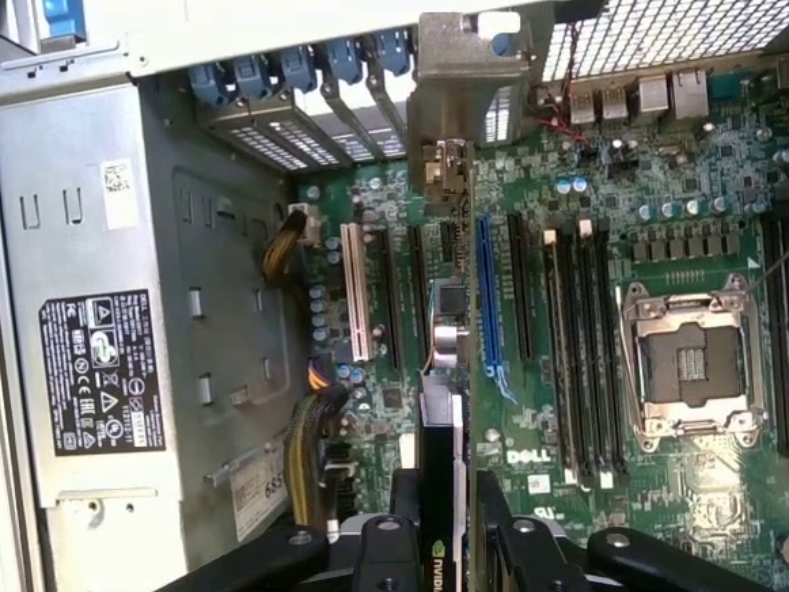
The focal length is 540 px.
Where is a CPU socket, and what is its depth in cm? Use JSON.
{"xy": [691, 344], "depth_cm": 31.3}
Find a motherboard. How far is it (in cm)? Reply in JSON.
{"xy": [657, 363], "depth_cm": 31.6}
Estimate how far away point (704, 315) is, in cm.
30.9
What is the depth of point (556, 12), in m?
0.189
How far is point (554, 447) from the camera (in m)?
0.330
